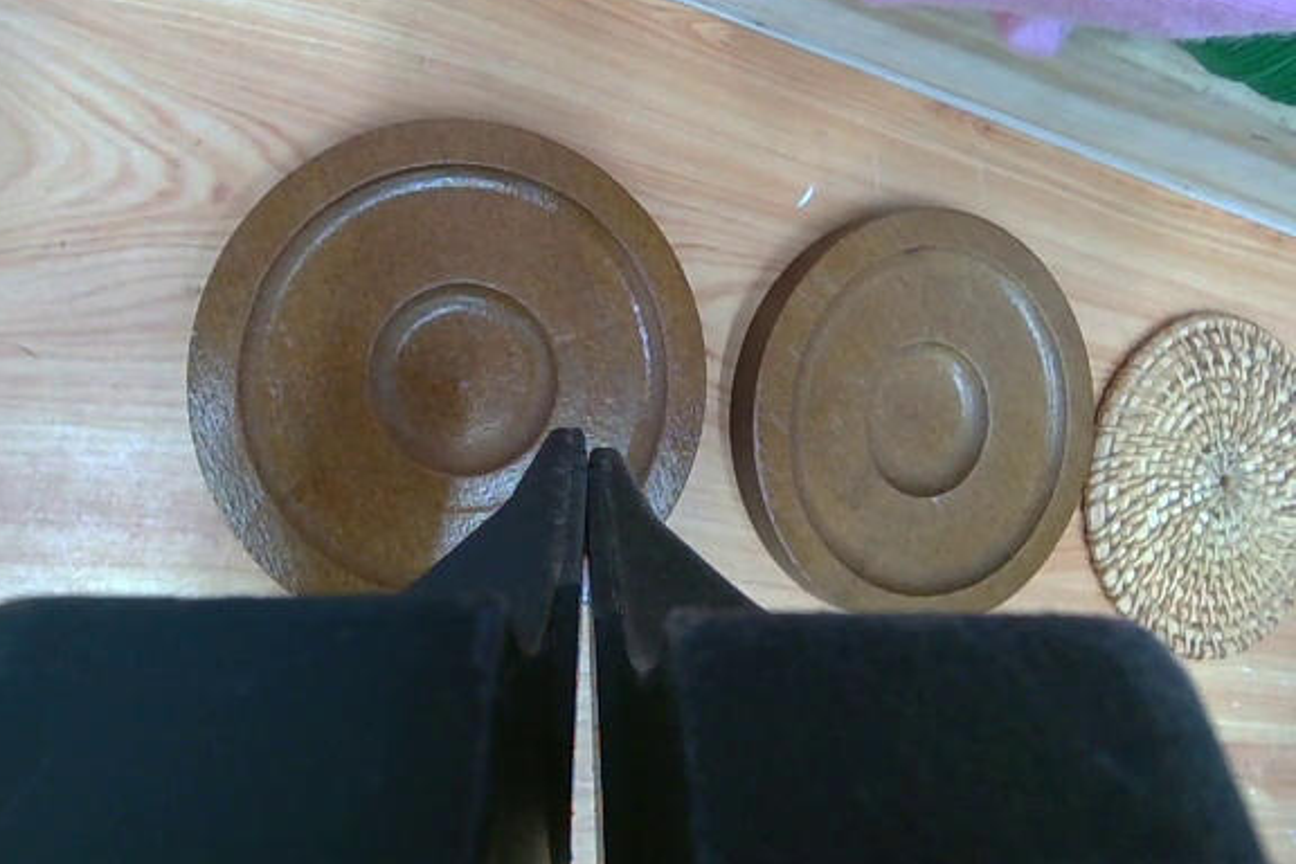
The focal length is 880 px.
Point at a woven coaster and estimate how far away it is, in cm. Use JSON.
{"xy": [1193, 473], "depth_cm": 26.7}
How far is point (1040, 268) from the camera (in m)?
0.237
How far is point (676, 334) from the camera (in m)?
0.201
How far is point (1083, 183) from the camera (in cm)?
25.7
